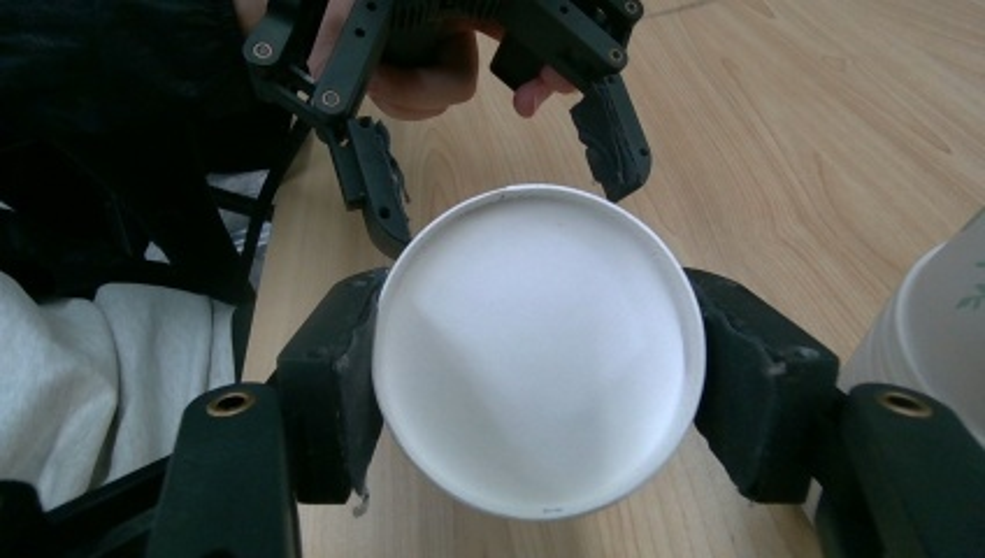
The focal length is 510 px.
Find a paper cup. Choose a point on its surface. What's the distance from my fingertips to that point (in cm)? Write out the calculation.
Where the fingertips would meet: pixel (531, 317), depth ≈ 11.2 cm
Paper cup: pixel (537, 352), depth ≈ 8.0 cm
Ahead = object depth - fingertip depth = 8.0 - 11.2 = -3.2 cm
Right of the fingertips ≈ -0.1 cm
Down from the fingertips ≈ 0.3 cm
Straight-line distance = sqrt(ahead^2 + right^2 + down^2) = sqrt((-3.2)^2 + (-0.1)^2 + 0.3^2) = 3.2 cm
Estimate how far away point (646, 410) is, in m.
0.08
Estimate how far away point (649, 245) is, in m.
0.08
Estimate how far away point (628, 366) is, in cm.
8.0
